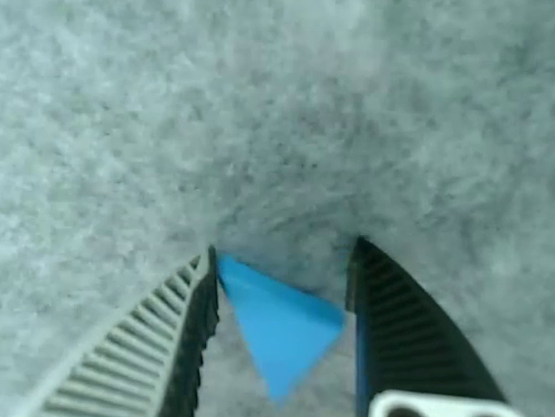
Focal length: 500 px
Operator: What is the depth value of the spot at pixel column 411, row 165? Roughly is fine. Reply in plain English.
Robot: The estimated depth of the spot at pixel column 411, row 165 from the camera is 11 cm.
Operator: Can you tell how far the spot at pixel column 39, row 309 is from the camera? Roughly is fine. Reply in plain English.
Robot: From where the picture was taken, the spot at pixel column 39, row 309 is about 14 cm away.
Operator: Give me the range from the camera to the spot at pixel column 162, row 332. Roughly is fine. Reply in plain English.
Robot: The camera depth at the spot at pixel column 162, row 332 is 9 cm.
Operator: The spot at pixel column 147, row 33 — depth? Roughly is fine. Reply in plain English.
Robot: The spot at pixel column 147, row 33 lies at roughly 9 cm from the camera.
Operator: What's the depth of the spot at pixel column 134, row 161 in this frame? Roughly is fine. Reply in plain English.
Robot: The distance from the camera to the spot at pixel column 134, row 161 is 11 cm.
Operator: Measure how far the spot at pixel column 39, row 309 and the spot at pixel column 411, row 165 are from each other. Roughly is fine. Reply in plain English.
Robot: As the crow flies, the spot at pixel column 39, row 309 to the spot at pixel column 411, row 165 is 11 cm.
